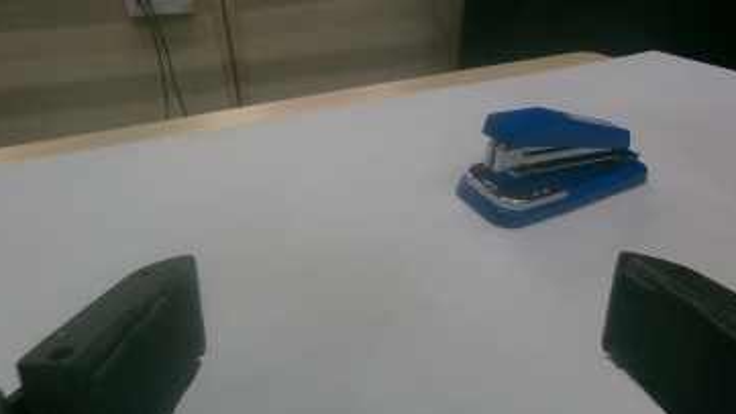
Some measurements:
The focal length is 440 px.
Q: Does the blue stapler surpass 20 centimetres in width?
Options: No | Yes
A: No
Q: What is the longest dimension of the blue stapler?
Options: 6.6 centimetres | 11.8 centimetres
A: 11.8 centimetres
Q: Looking at this photo, what's the depth of the blue stapler?
Options: 13.2 centimetres | 60.5 centimetres | 6.1 centimetres | 28.2 centimetres
A: 28.2 centimetres
Q: Looking at this photo, what's the depth of the blue top cover?
Options: 25.4 centimetres | 55.2 centimetres
A: 25.4 centimetres
